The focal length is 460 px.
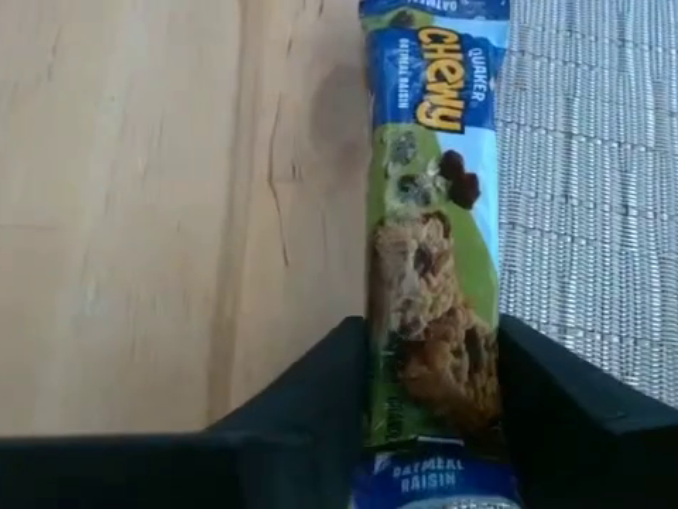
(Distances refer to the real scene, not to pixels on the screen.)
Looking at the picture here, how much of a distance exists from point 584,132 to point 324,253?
0.081 meters

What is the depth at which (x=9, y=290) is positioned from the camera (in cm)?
11.7

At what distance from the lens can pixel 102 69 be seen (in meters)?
0.134

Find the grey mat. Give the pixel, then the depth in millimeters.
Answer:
[657,198], 118 millimeters

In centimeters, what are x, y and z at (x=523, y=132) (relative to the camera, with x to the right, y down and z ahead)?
(5.2, -3.5, 12.5)

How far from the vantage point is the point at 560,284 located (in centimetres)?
11.3

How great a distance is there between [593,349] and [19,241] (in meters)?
0.146

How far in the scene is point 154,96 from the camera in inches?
5.16

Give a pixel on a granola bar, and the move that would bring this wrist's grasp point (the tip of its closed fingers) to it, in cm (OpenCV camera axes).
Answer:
(432, 212), offset (-0.1, -2.8, -1.3)

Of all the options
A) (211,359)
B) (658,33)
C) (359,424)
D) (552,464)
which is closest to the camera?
(552,464)

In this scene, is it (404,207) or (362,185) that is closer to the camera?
(404,207)

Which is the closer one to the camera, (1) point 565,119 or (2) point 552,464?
(2) point 552,464

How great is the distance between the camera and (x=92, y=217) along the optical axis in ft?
0.400

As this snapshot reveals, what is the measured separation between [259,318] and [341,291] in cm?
2.1

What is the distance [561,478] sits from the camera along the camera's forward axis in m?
0.064

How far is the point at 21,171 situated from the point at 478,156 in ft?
0.379

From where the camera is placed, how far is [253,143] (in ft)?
0.414

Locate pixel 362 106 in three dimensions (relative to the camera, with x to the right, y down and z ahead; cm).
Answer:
(0.7, -4.1, 12.8)

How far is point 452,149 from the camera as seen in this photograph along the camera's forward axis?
9.8 centimetres
